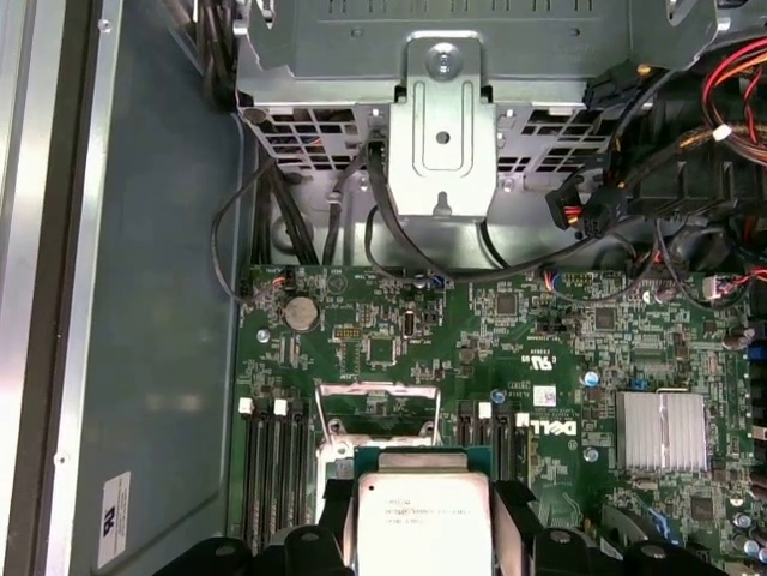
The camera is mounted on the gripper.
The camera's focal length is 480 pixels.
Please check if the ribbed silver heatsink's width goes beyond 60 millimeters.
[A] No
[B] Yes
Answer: A
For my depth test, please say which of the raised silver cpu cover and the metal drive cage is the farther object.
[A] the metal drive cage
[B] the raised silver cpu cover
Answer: B
